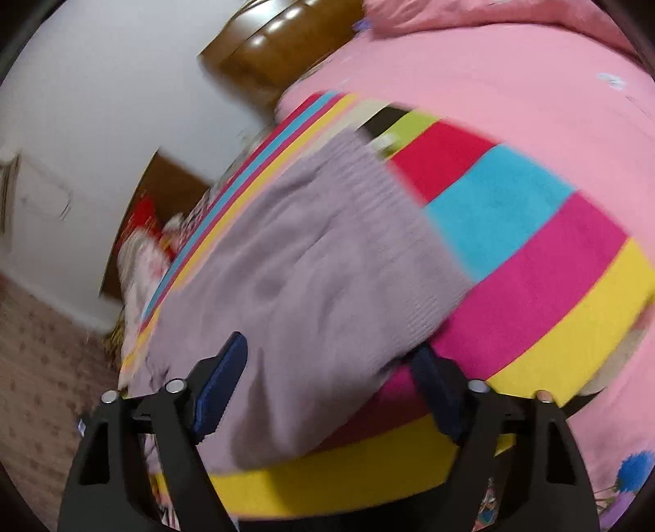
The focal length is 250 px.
* **point (409, 433) vs the pants at (328, 266) closest:** Point (409, 433).
* **point (230, 110) depth from viewpoint:** 48 in.
* **distance from point (147, 209) to the pants at (328, 266):** 67 in.
* **distance from camera to point (238, 137):** 53 in.
* **depth of point (181, 146):** 49 in.
* **camera range to point (372, 125):** 10 in.
* **point (436, 235)-to-point (147, 209) depth gap:** 46 in.
